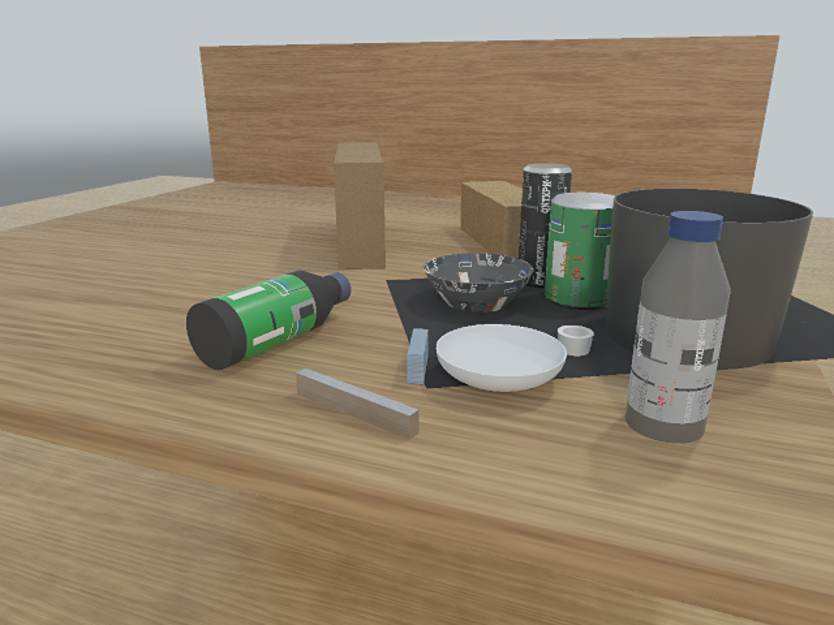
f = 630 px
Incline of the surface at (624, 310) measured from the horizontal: 87 degrees
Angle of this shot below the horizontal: 20 degrees
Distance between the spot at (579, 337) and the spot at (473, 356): 93 millimetres
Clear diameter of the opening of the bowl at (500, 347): 99 millimetres
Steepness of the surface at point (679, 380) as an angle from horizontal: 90 degrees
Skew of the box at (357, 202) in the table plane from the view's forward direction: 5 degrees
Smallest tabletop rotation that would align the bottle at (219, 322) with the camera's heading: 35 degrees
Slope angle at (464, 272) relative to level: 56 degrees
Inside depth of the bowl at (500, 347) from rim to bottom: 20 millimetres
